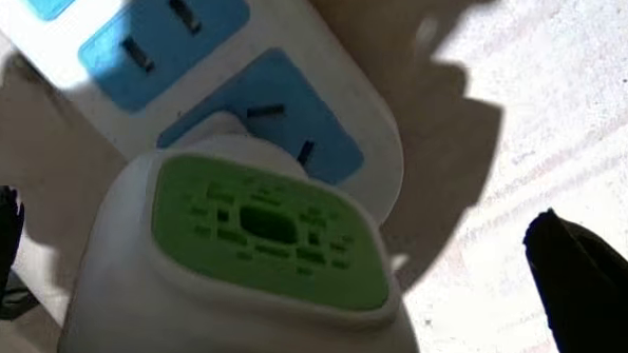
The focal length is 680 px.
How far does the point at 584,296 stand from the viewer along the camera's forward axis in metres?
0.110

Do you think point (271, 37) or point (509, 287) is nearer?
point (271, 37)

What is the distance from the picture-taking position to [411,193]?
0.191m

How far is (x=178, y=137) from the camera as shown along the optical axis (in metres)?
0.154

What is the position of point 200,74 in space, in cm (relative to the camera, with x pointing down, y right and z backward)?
(-2.2, -2.6, -15.1)

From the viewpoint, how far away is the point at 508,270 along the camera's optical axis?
20.6 cm

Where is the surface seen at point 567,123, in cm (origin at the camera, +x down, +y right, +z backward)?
(-1.3, 6.5, -19.1)

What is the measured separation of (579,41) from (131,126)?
0.368 ft

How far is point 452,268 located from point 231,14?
101mm

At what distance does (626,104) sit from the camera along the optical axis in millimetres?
191

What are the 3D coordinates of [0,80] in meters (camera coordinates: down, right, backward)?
(-0.025, -0.079, -0.166)

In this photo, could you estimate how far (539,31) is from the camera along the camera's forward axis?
0.179 metres

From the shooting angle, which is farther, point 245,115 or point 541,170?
point 541,170

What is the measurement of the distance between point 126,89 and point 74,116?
2.9 cm

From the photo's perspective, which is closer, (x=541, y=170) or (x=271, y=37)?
(x=271, y=37)

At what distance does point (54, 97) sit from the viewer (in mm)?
170

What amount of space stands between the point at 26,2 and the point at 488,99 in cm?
11.4

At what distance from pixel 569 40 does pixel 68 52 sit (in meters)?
0.121

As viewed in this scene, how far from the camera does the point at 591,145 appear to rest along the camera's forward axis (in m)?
0.194

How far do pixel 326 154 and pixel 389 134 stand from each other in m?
0.015

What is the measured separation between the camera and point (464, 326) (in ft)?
0.695
